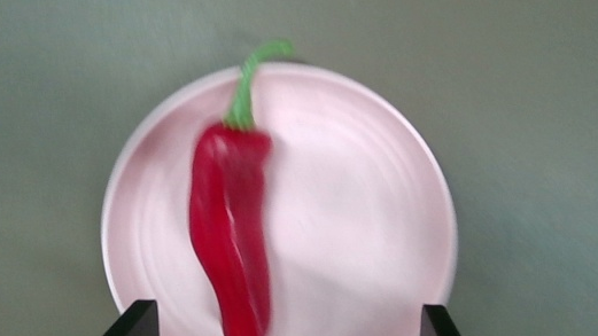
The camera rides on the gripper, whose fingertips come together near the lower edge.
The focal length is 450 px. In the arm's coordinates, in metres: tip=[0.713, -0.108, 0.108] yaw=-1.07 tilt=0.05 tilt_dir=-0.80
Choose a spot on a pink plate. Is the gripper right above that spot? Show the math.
Pink plate: at (362, 231)
Going straight down, the gripper lands at: (293, 251)
Gap right in the picture ~ 0.042 m
Gap up in the picture ~ 0.011 m
Picture right, in the arm's axes = (cos(yaw), sin(yaw)) = (cos(-1.07), sin(-1.07)) = (0.480, -0.877)
Picture up, in the arm's axes = (-sin(yaw), cos(yaw)) = (0.877, 0.480)
Move = gap right * picture right + gap up * picture up = 0.042 * (0.480, -0.877) + 0.011 * (0.877, 0.480) = (0.030, -0.032) m
New position = tip + move = (0.713, -0.108) + (0.030, -0.032) = (0.743, -0.140) m
Distance to move = sqrt(0.030**2 + (-0.032)**2) = 0.044 m
Lined up (within 0.02 m)? 0.044 >= 0.02, so no
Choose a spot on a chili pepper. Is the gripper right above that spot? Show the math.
Chili pepper: at (231, 150)
Going straight down, the gripper lands at: (293, 251)
Gap right in the picture ~ -0.030 m
Gap up in the picture ~ 0.064 m
Picture right, in the arm's axes = (cos(yaw), sin(yaw)) = (cos(-1.07), sin(-1.07)) = (0.480, -0.877)
Picture up, in the arm's axes = (-sin(yaw), cos(yaw)) = (0.877, 0.480)
Move = gap right * picture right + gap up * picture up = -0.030 * (0.480, -0.877) + 0.064 * (0.877, 0.480) = (0.042, 0.057) m
New position = tip + move = (0.713, -0.108) + (0.042, 0.057) = (0.755, -0.051) m
Distance to move = sqrt(0.042**2 + 0.057**2) = 0.071 m
Lined up (within 0.02 m)? 0.071 >= 0.02, so no
